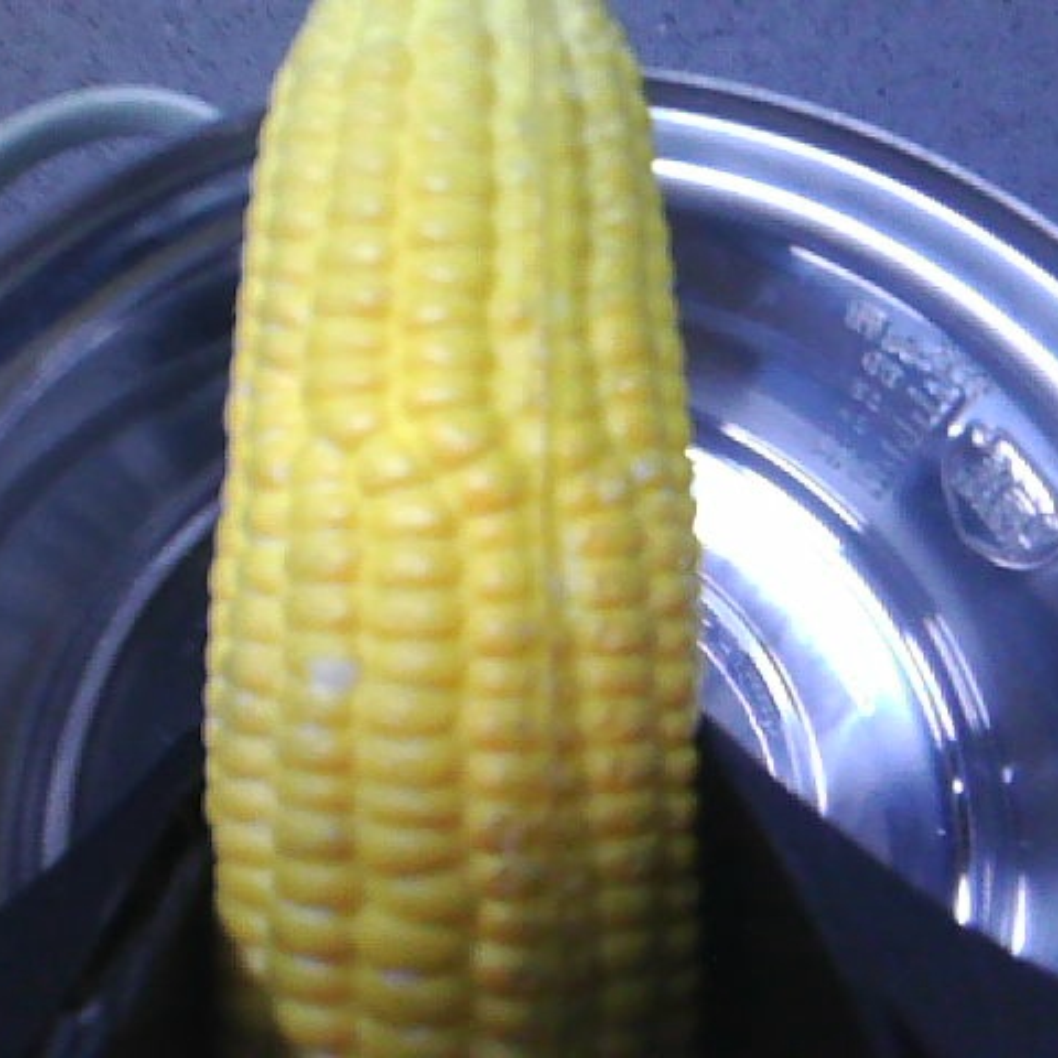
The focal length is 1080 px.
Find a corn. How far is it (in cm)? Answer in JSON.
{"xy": [450, 717], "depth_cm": 8.3}
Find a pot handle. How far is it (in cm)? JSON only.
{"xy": [109, 111], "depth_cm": 22.2}
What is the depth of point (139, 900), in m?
0.079
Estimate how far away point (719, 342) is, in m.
0.229
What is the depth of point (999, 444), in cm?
19.5
